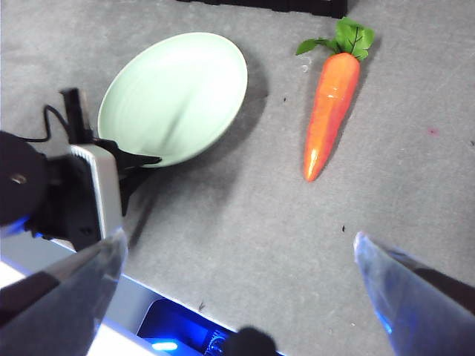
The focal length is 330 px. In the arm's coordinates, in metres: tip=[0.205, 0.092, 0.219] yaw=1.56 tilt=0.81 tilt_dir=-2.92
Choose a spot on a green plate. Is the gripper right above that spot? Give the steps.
Green plate: at (172, 101)
Going straight down, the gripper lands at: (292, 290)
Error right in the picture ≈ -0.145 m
Error up in the picture ≈ 0.234 m
Picture right, in the arm's axes = (cos(yaw), sin(yaw)) = (cos(1.56), sin(1.56)) = (0.011, 1.000)
Picture up, in the arm's axes = (-sin(yaw), cos(yaw)) = (-1.000, 0.011)
Move = error right × picture right + error up × picture up = -0.145 × (0.011, 1.000) + 0.234 × (-1.000, 0.011) = (-0.236, -0.142) m
Goal = tip + move = (0.205, 0.092) + (-0.236, -0.142) = (-0.031, -0.050) m
Distance to move = √((-0.236)² + (-0.142)²) = 0.275 m
Lined up (within 0.02 m)? 0.275 ≥ 0.02, so no
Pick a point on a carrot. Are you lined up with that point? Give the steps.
Carrot: at (353, 38)
Going straight down, the gripper lands at: (292, 290)
Error right in the picture ≈ 0.081 m
Error up in the picture ≈ 0.255 m
Picture right, in the arm's axes = (cos(yaw), sin(yaw)) = (cos(1.56), sin(1.56)) = (0.011, 1.000)
Picture up, in the arm's axes = (-sin(yaw), cos(yaw)) = (-1.000, 0.011)
Move = error right × picture right + error up × picture up = 0.081 × (0.011, 1.000) + 0.255 × (-1.000, 0.011) = (-0.254, 0.084) m
Goal = tip + move = (0.205, 0.092) + (-0.254, 0.084) = (-0.049, 0.176) m
Distance to move = √((-0.254)² + 0.084²) = 0.268 m
Lined up (within 0.02 m)? 0.268 ≥ 0.02, so no
